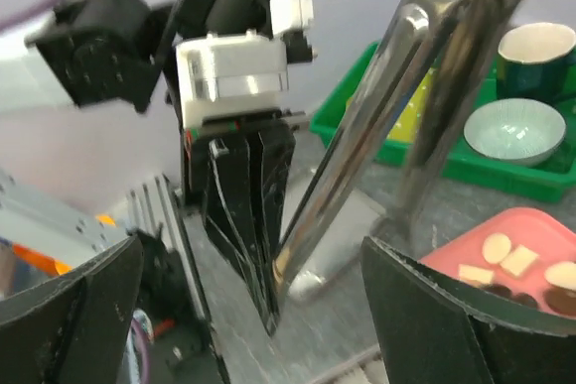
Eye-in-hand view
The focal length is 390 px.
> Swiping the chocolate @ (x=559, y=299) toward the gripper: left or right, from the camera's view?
Left
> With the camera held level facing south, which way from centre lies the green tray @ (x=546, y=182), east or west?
West
